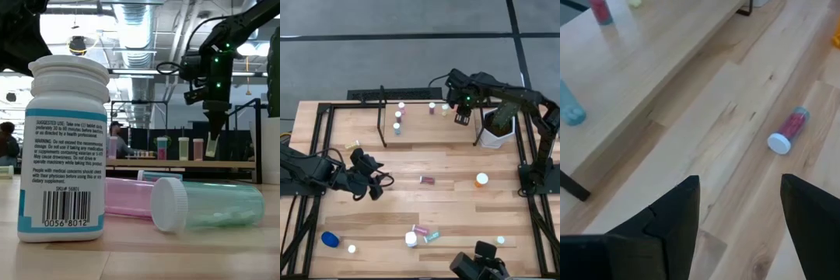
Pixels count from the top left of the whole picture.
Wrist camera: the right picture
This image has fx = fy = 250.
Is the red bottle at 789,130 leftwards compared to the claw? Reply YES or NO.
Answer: NO
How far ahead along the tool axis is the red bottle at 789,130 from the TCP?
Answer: 7.4 inches
